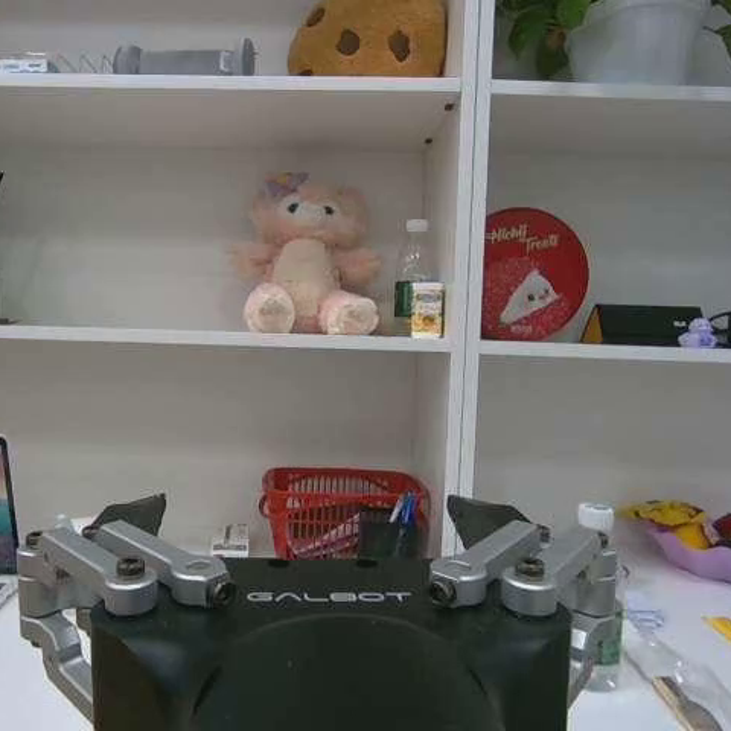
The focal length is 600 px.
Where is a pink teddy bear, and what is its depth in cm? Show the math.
Position in the image: (308, 258)
Endpoints: (236, 252), (376, 255)
Size in pixels = √((376 - 236)² + (255 - 252)²) = 140 px
Actual size ≈ 21.5 cm
Depth = focal length × actual size / size in pixels = 600 × 21.5 / 140 = 92.1 cm
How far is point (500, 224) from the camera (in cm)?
94.8
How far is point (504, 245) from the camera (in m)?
0.948
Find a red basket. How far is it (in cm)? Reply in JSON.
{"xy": [311, 506], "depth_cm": 85.9}
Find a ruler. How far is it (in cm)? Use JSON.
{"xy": [724, 625], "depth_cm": 74.0}
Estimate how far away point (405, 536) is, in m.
0.757
